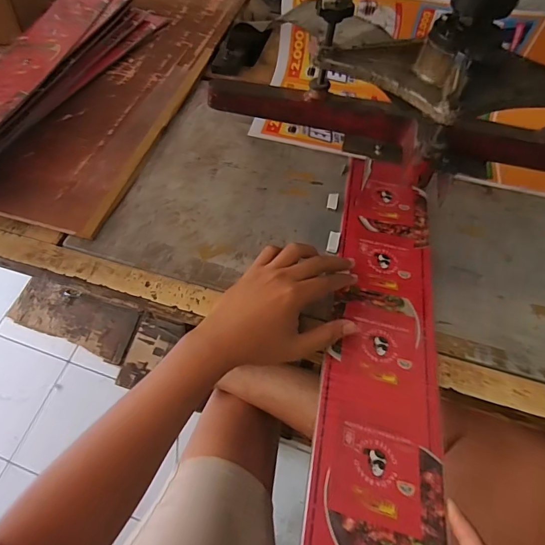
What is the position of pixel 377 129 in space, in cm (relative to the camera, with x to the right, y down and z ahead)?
(11.5, -16.3, 45.0)

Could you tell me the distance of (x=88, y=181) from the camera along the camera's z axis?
1.661ft

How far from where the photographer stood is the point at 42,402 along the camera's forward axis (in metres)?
1.213

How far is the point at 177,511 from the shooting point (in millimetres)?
542

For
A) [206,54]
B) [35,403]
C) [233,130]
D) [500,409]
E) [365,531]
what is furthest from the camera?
[35,403]

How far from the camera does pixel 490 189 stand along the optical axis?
595mm

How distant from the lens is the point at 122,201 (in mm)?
500

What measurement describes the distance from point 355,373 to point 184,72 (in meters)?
0.574

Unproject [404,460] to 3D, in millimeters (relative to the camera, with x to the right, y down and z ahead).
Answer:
(108, 156, 377)

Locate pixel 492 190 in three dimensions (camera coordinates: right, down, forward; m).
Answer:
(0.302, -0.120, 0.593)

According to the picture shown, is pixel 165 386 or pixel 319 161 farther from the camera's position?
pixel 319 161

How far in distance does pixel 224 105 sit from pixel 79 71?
34.0cm

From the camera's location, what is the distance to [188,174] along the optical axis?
21.41 inches

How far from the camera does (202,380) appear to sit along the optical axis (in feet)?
1.272

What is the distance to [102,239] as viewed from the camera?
47.0cm

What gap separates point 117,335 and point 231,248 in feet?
3.299

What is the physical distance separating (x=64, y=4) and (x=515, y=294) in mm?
878

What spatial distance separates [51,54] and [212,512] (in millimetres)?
724

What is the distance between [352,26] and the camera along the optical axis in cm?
46.0

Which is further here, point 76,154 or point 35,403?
point 35,403

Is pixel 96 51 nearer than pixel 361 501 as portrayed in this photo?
No

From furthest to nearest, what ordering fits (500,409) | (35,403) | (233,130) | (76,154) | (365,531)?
1. (35,403)
2. (233,130)
3. (76,154)
4. (500,409)
5. (365,531)

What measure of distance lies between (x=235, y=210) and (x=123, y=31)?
1.619 feet
